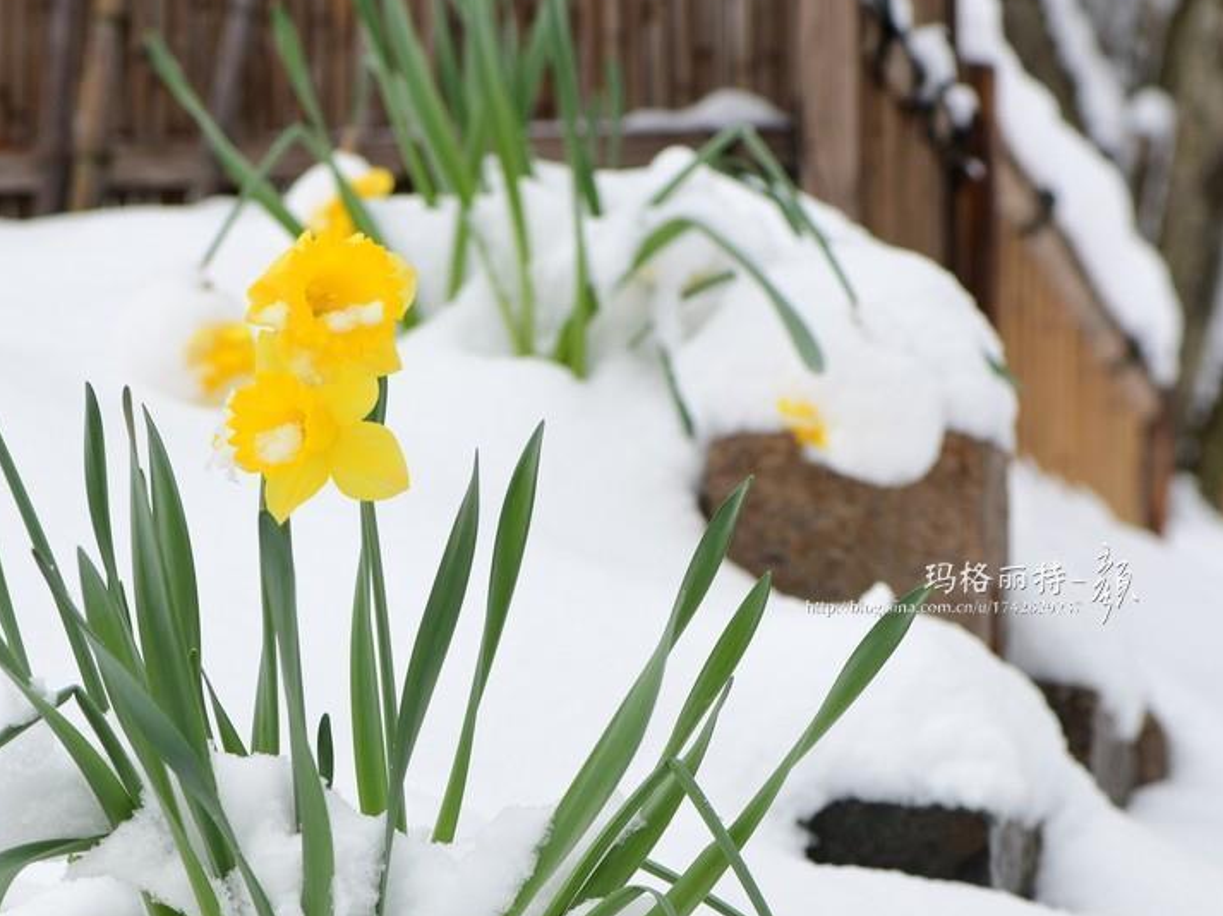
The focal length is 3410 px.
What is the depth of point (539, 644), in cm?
164.5
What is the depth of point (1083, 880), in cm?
177.7
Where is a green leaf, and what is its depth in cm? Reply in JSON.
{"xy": [301, 769], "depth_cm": 119.7}
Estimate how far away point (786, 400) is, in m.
1.87
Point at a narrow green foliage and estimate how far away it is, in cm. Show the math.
Position in the image: (494, 618)
Edge pixels: (441, 841), (537, 427)
Span in pixels = sqrt((537 - 441)^2 + (841 - 427)^2) = 425 px
True span ≈ 15.6 cm
Distance from the camera = focal length * true span / span in pixels = 3410 * 15.6 / 425 = 125.2 cm
